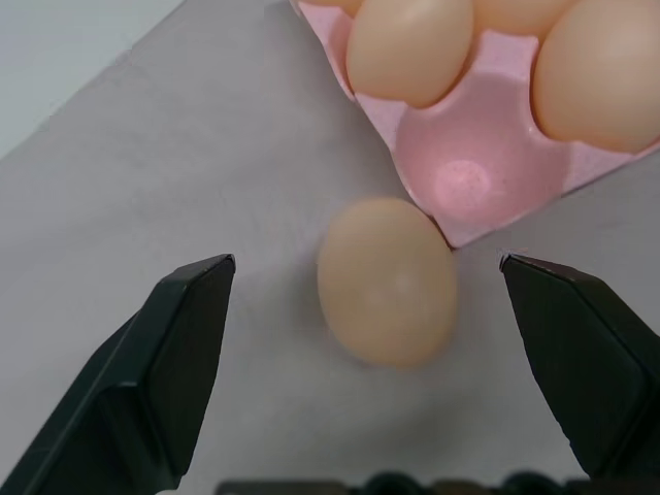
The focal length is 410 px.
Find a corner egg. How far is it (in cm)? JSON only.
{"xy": [408, 45], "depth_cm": 11.5}
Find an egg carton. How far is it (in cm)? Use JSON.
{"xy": [475, 162], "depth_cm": 12.7}
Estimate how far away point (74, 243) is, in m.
0.141
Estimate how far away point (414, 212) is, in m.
0.103
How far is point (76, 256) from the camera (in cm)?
13.9
